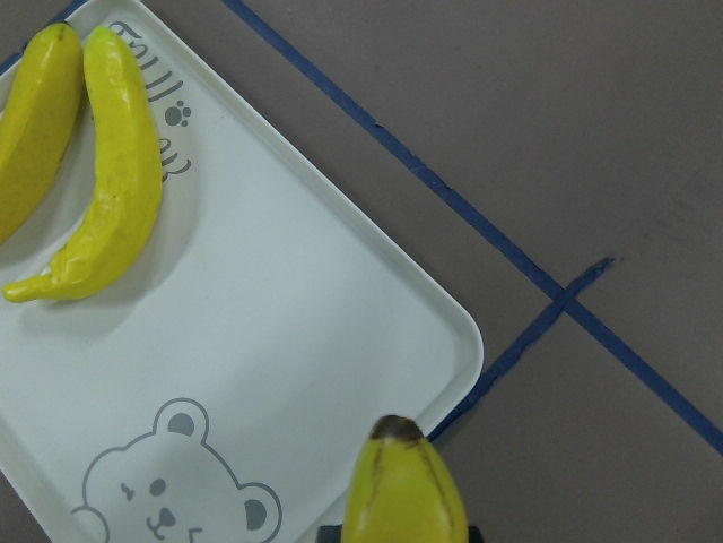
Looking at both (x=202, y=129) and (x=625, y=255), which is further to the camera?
(x=202, y=129)

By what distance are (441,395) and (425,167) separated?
5.74 inches

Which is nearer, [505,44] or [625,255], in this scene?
[625,255]

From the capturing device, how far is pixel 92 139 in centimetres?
36.9

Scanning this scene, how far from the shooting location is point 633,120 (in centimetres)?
34.0

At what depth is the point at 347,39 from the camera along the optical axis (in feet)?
1.216

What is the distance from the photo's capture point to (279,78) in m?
0.368

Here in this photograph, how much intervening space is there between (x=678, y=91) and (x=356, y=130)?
8.34 inches

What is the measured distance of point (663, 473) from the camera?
0.296m

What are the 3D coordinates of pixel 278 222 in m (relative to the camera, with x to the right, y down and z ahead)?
(-0.055, -0.034, 0.345)

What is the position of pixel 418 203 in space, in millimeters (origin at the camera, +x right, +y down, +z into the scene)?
(37, -46, 341)

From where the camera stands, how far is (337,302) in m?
0.330

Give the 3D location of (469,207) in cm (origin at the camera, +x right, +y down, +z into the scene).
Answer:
(6.9, -4.3, 33.8)

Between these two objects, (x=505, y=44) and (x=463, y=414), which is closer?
(x=463, y=414)

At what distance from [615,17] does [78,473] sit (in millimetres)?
457

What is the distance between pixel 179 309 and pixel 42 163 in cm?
13.3

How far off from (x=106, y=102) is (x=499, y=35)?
0.869 feet

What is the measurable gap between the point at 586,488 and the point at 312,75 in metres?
0.314

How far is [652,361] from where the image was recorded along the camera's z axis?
1.014 ft

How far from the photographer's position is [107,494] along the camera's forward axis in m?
0.317

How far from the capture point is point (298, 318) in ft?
1.083
